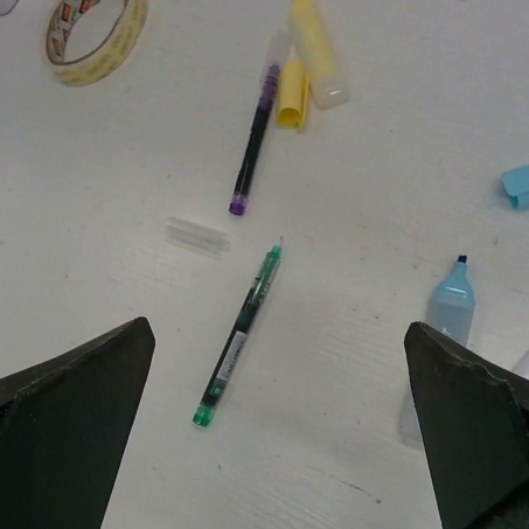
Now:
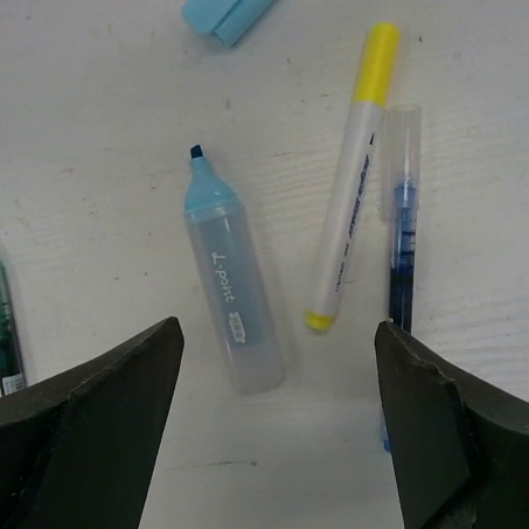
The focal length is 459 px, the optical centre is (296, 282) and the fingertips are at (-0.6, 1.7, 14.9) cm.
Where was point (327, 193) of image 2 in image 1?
out of view
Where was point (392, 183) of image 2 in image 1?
out of view
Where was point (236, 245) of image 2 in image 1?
[456, 332]
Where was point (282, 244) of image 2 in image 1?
[486, 350]
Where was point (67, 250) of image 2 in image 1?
[330, 273]
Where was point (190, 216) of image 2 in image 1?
[438, 297]
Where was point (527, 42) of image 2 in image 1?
out of view
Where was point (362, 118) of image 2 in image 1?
out of view
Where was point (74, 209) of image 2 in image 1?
[351, 251]
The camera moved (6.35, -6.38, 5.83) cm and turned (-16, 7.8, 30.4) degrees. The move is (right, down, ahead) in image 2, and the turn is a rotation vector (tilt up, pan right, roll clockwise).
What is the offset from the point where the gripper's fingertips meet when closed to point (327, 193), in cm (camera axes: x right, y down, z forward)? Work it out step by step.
Match in image 1: out of view, so can't triangulate
Depth by eye ≈ 19.2 cm
Right of the camera = (x − centre x) × depth / focal length = (327 − 296) × 19.2 / 459 = 1.3 cm
Down from the camera = (y − centre y) × depth / focal length = (193 − 282) × 19.2 / 459 = -3.7 cm
Offset = (right, down, depth) − fingertips = (1.3, -3.7, 19.2) − (-0.6, 1.7, 14.9) = (1.9, -5.4, 4.3) cm
If I closed now, would that point be between the fingertips? no
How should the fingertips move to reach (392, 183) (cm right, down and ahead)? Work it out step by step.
Match in image 1: out of view, so can't triangulate
Depth by eye ≈ 18.9 cm
Right of the camera = (x − centre x) × depth / focal length = (392 − 296) × 18.9 / 459 = 4.0 cm
Down from the camera = (y − centre y) × depth / focal length = (183 − 282) × 18.9 / 459 = -4.1 cm
Offset = (right, down, depth) − fingertips = (4.0, -4.1, 18.9) − (-0.6, 1.7, 14.9) = (4.6, -5.8, 4.0) cm
If I closed now, would that point be between the fingertips? no
